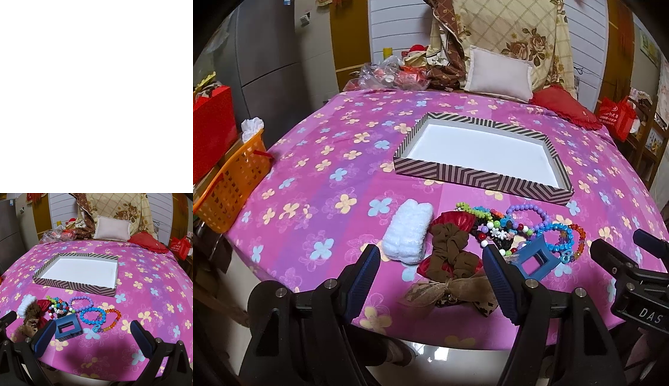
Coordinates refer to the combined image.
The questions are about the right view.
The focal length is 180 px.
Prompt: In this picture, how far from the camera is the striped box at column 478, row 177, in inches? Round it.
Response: 11 in

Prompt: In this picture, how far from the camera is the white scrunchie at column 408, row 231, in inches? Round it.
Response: 8 in

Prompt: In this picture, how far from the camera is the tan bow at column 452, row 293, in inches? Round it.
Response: 6 in

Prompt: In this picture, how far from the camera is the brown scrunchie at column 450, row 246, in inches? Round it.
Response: 7 in

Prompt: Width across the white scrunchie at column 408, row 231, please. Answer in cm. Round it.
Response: 5 cm

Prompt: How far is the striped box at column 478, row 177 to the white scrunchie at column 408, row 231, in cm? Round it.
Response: 15 cm

